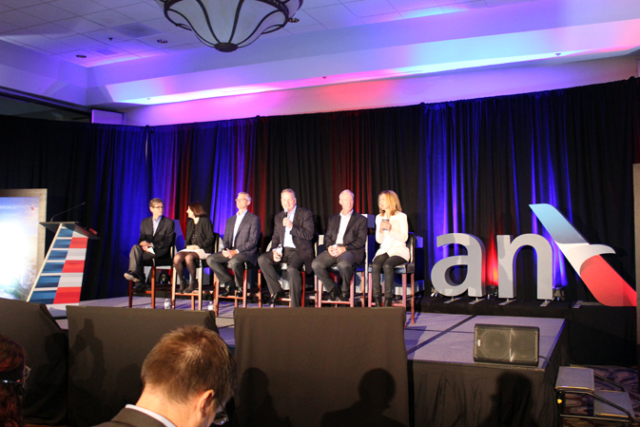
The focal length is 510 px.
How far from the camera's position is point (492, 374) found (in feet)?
8.54

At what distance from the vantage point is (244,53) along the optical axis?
6.39 meters

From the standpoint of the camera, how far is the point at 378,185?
615 cm

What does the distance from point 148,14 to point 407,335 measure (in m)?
4.38

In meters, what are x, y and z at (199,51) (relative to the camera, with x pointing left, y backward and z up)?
(1.59, -6.66, 2.13)

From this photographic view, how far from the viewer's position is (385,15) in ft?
18.4

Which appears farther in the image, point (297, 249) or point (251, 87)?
point (251, 87)

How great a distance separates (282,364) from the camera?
2410 mm

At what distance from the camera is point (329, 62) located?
599 cm

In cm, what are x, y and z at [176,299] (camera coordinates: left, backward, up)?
(186, -654, -111)

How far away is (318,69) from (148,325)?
4.28 m

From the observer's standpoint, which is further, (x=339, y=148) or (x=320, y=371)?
(x=339, y=148)

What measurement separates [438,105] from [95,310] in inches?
179

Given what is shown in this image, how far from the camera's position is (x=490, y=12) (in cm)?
535

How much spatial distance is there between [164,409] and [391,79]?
5737 millimetres

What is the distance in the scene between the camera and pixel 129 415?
3.52 ft

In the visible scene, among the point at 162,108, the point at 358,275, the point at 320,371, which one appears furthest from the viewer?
the point at 162,108

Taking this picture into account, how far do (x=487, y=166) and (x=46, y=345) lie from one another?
4.64m

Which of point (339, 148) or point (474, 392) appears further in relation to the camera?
point (339, 148)

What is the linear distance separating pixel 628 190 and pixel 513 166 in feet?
3.66

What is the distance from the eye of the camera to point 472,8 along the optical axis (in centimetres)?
538

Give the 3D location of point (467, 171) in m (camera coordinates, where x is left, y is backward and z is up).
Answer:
(-1.70, -5.81, 0.48)

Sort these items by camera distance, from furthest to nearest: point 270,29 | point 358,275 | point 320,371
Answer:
point 358,275
point 270,29
point 320,371
